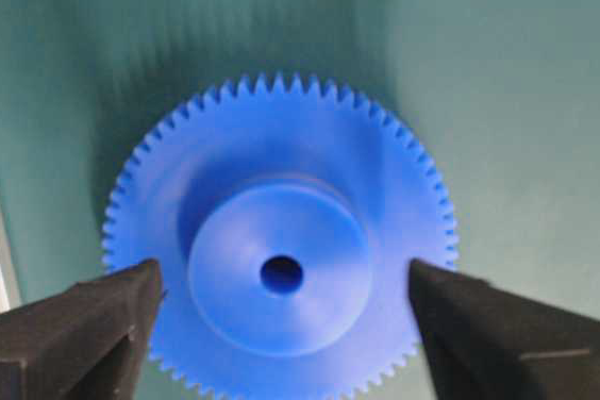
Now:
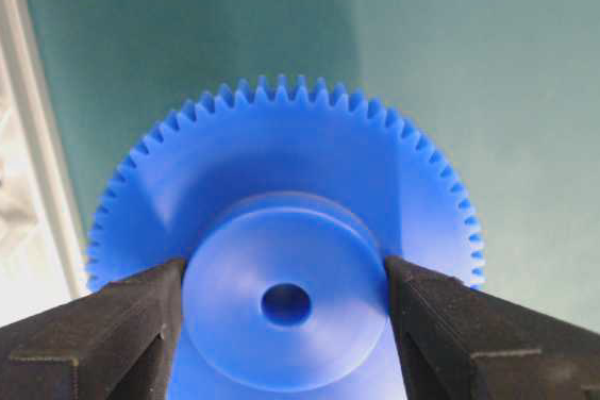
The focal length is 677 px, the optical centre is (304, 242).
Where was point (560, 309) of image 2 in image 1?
hidden
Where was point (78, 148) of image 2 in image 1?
[12, 172]
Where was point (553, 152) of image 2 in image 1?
[577, 193]
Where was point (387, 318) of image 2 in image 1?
moved
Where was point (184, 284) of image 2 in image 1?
moved
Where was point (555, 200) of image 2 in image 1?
[578, 250]
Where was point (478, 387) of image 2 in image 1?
on the gripper
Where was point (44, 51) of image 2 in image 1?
out of view
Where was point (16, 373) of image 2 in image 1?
on the gripper
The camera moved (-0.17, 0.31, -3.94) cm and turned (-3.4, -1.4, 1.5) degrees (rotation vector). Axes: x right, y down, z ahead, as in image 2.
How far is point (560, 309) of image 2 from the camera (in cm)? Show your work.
Match in image 1: hidden, so can't triangulate
Depth ≈ 26.6 cm
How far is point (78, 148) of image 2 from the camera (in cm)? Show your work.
Match in image 1: (12, 172)
Lens distortion: small
Without the rotation = (12, 172) rotated by (3.4, 1.4, -1.5) degrees = (27, 139)
Shift in x = 27 − 78 = -51 px
Pixels from centre = 27 − 304 = -277 px
Depth = (focal length × move right − pixels from centre × move ahead) / shift = (677 × (-0.17) − (-277) × (-3.94)) / (-51) = (-115.09 − 1091.38) / (-51) = -1206.47 / (-51) = 23.7 cm
